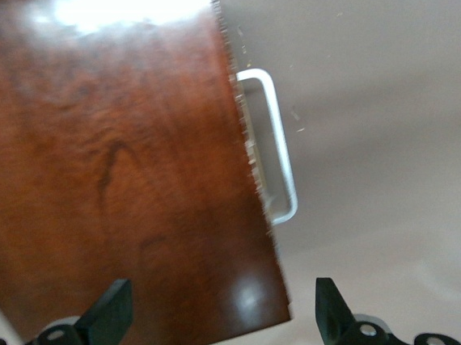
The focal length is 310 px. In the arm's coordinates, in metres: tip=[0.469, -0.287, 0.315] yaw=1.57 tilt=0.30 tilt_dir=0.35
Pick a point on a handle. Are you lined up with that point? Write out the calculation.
Handle: pixel (260, 74)
Spot straight below the gripper: (217, 193)
Error right in the picture: about 0.071 m
Error up in the picture: about 0.080 m
Picture right, in the arm's axes = (cos(yaw), sin(yaw)) = (cos(1.57), sin(1.57)) = (0.001, 1.000)
Picture up, in the arm's axes = (-sin(yaw), cos(yaw)) = (-1.000, 0.001)
Move = error right * picture right + error up * picture up = 0.071 * (0.001, 1.000) + 0.080 * (-1.000, 0.001) = (-0.080, 0.071) m
Goal = tip + move = (0.469, -0.287) + (-0.080, 0.071) = (0.389, -0.216) m
Length of the move = sqrt((-0.080)^2 + 0.071^2) = 0.107 m
Lined up (within 0.02 m)? 0.107 >= 0.02, so no
